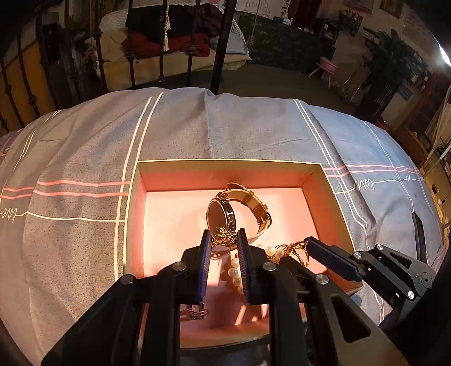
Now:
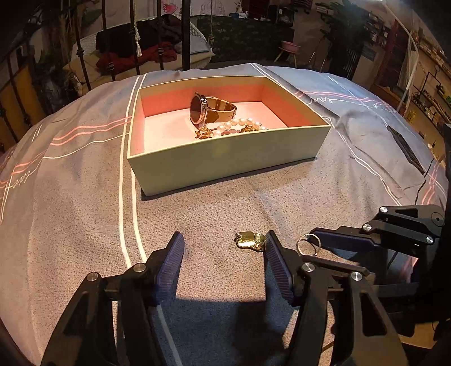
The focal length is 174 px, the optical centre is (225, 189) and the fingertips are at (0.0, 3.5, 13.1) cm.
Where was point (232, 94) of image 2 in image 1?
[267, 178]
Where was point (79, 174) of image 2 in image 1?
[69, 272]
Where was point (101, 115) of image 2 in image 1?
[91, 164]
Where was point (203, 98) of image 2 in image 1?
[229, 211]
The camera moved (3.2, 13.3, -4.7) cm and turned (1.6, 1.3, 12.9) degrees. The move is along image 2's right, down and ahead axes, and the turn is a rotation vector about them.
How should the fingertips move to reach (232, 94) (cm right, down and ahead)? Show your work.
Same point in image 1: (267, 178)
Lens distortion: too large to triangulate
Estimated depth ~ 24.0 cm
Right of the camera ~ 1.1 cm
Down from the camera ~ -14.9 cm
From the fingertips = (right, down, depth) - fingertips = (1.1, -14.9, 24.0) - (0.0, 3.5, 13.1) = (1.1, -18.4, 10.9) cm
Between the fingers? no
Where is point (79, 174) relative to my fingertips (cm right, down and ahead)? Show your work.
Same point in image 1: (69, 272)
Lens distortion: too large to triangulate
Estimated depth ~ 14.5 cm
Right of the camera ~ -16.7 cm
Down from the camera ~ -1.7 cm
From the fingertips = (right, down, depth) - fingertips = (-16.7, -1.7, 14.5) - (0.0, 3.5, 13.1) = (-16.7, -5.2, 1.4) cm
Between the fingers? no
